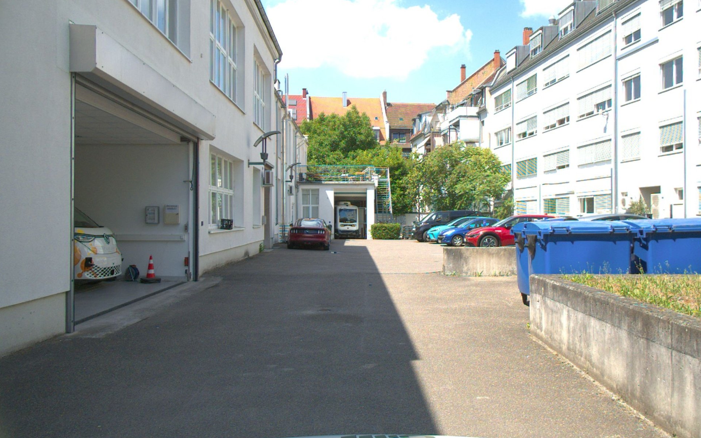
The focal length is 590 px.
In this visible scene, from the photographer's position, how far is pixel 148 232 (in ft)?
45.4

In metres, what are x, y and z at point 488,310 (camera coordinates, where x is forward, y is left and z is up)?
(9.24, -2.15, -1.36)

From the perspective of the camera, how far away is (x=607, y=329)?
16.8 ft

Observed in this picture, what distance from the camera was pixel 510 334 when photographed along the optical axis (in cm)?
716

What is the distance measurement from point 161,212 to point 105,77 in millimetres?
6295

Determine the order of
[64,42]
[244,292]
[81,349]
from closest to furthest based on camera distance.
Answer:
[81,349] < [64,42] < [244,292]

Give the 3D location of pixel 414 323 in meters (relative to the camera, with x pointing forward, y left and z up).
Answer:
(8.14, -0.88, -1.38)

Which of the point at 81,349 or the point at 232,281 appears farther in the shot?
the point at 232,281

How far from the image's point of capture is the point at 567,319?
610 centimetres

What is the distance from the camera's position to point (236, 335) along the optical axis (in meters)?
7.52

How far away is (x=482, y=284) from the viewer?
12.5 metres

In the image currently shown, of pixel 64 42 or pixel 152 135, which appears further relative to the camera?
pixel 152 135

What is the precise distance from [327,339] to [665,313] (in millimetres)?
3995

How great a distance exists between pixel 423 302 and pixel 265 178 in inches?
560

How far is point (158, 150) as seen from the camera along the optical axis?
13792 mm

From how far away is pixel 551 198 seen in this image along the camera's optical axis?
42.7m

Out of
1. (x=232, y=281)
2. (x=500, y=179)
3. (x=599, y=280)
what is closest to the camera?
(x=599, y=280)

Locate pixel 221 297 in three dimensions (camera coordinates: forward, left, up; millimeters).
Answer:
(11110, 2423, -1396)

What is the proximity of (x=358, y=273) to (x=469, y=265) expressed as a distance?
8.89ft

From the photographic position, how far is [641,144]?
31.6 m

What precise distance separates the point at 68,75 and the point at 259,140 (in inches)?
518

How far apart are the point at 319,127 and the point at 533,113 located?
34233 millimetres
